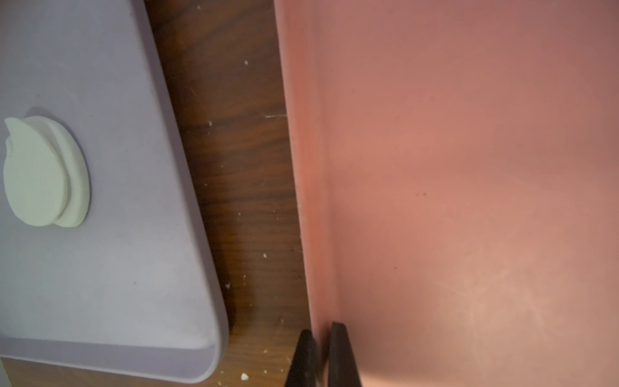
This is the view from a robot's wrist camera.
Tell me how far into the scene the surface at [151, 102] sits, measured from the camera. In m, please. Use a full sentence.

The depth of the surface at [151, 102] is 0.108 m.

Tell me how far into the scene the surface at [161, 355] sits, measured from the camera. In m, please. Use a full sentence.

The depth of the surface at [161, 355] is 0.134 m.

Tell me how far into the scene the surface at [515, 167] sits, measured from the camera. In m, please. Use a full sentence.

The depth of the surface at [515, 167] is 0.068 m.

Tell me how far into the scene the surface at [450, 307] sits, measured from the camera. In m, please. Use a full sentence.

The depth of the surface at [450, 307] is 0.080 m.

Tell me how far into the scene the surface at [443, 13] sits, measured from the camera. In m, please. Use a full sentence.

The depth of the surface at [443, 13] is 0.067 m.

Tell me how far into the scene the surface at [377, 368] sits, measured from the camera. In m, please. Use a full sentence.

The depth of the surface at [377, 368] is 0.093 m.

Camera-to-surface at [355, 39] range? In m, please. Use a full sentence.

The distance between the lens and the surface at [355, 39] is 0.074 m.

